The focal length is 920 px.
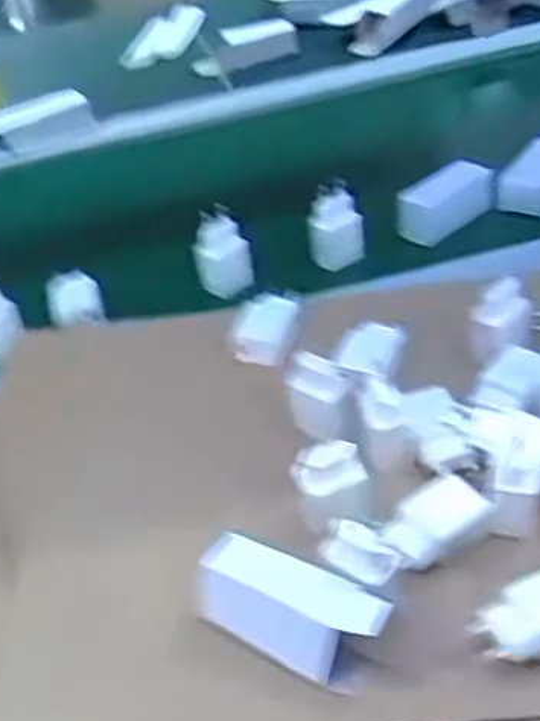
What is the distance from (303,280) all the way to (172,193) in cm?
37.4

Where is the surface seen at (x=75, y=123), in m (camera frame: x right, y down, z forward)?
(-0.232, -0.282, 1.089)

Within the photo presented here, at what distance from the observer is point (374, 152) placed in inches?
49.55

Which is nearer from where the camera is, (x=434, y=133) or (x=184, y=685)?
(x=184, y=685)

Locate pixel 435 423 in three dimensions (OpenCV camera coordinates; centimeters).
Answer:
(11.2, 4.3, 62.7)

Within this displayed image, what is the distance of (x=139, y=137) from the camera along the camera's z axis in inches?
42.97

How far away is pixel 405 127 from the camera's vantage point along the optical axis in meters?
1.236

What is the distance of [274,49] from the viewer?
3.970 ft

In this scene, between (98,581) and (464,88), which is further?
(464,88)

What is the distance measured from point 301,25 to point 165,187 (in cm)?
29.8

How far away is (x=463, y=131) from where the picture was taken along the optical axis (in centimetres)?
130.3

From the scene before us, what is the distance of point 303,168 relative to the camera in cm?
123.3

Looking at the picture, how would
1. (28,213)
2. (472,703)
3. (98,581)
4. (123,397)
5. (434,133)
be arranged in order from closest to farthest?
(472,703) < (98,581) < (123,397) < (28,213) < (434,133)

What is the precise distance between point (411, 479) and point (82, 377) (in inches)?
11.01

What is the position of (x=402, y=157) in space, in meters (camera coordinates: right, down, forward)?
(0.183, -0.281, 1.289)

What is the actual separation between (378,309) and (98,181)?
1.592 feet

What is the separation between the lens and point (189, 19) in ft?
4.366

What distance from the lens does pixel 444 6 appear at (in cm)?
118.5

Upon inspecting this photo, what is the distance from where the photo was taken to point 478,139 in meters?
1.333

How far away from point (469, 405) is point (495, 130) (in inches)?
31.13

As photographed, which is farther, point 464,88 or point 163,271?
point 464,88

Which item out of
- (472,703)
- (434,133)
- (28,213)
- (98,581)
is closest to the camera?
(472,703)

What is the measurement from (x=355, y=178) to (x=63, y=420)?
686 millimetres
